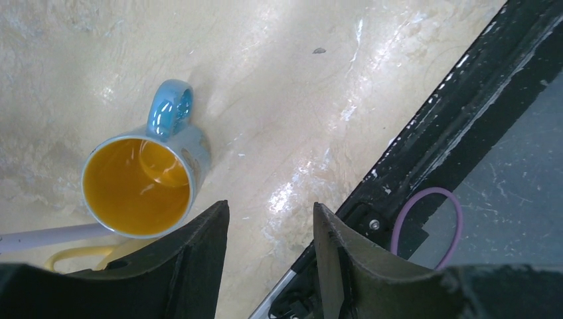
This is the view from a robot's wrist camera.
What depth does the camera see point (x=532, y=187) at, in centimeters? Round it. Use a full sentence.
The z-distance from the camera to point (x=532, y=187) is 39cm.
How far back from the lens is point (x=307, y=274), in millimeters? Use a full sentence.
From the viewpoint of this photo, point (x=307, y=274) is 380mm away.
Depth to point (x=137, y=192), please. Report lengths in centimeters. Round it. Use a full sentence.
Point (x=137, y=192) lies at roughly 29cm from the camera.
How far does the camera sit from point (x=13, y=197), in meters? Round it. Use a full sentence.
The camera sees point (x=13, y=197) at a depth of 0.32m.
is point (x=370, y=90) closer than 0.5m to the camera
Yes
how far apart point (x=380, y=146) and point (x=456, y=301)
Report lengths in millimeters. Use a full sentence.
The distance from point (x=380, y=146) to point (x=456, y=301) is 339mm.
